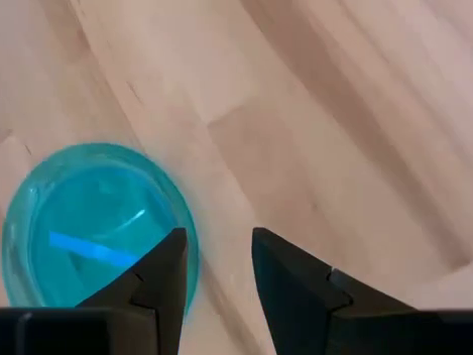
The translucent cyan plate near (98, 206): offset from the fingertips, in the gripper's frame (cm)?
8 centimeters left, 5 centimeters down and 13 centimeters forward.
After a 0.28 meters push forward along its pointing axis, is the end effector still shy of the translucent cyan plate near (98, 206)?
No.
